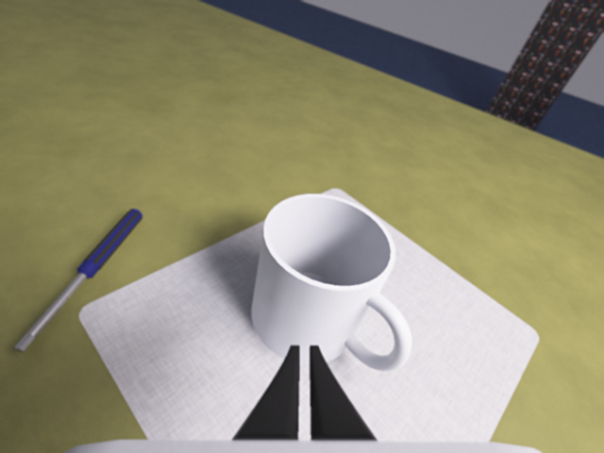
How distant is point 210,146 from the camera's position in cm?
43.1

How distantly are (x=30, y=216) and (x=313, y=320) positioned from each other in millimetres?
267

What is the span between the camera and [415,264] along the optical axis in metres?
0.343

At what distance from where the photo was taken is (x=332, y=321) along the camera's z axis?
0.208 m

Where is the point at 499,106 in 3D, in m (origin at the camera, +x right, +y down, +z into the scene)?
(1.309, -0.796, 2.264)

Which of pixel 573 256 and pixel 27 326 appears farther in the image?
pixel 573 256

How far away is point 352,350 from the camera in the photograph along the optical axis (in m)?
0.235

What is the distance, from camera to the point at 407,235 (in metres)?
0.375

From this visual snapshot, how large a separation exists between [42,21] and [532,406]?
91.5 cm

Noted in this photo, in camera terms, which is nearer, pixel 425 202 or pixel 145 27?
pixel 425 202

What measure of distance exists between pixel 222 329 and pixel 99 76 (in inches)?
18.43

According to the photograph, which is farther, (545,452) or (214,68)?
(214,68)

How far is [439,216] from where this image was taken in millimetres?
413

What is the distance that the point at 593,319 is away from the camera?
1.094 feet

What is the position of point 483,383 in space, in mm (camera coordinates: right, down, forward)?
(138, 120, 261)

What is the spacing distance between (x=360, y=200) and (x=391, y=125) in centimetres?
24.4

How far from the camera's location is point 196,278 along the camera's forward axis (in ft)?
0.923
